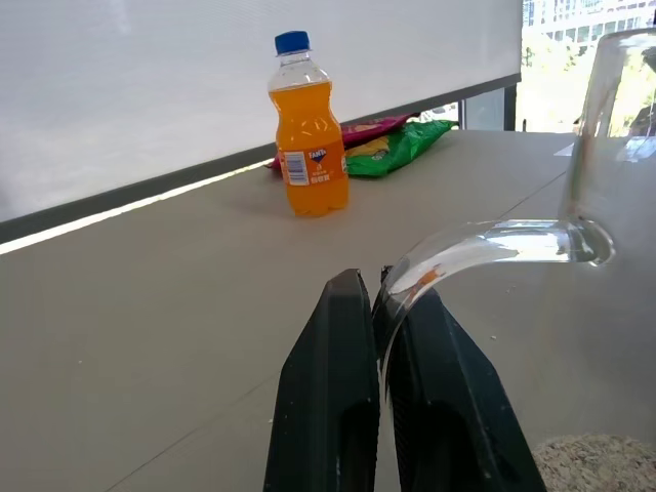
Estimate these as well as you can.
**Question:** Looking at this photo, is the spot at pixel (525, 213) or the spot at pixel (13, 191) farther from where the picture was taken?
**Answer:** the spot at pixel (13, 191)

**Question:** Depth of the spot at pixel (306, 200) from the viewer?
**Answer:** 401 mm

**Question:** What's the range from the camera to the spot at pixel (79, 62)?
**Answer:** 565 mm

**Question:** how far away is the spot at pixel (146, 135) from the camera in this shot
**Answer:** 650 mm

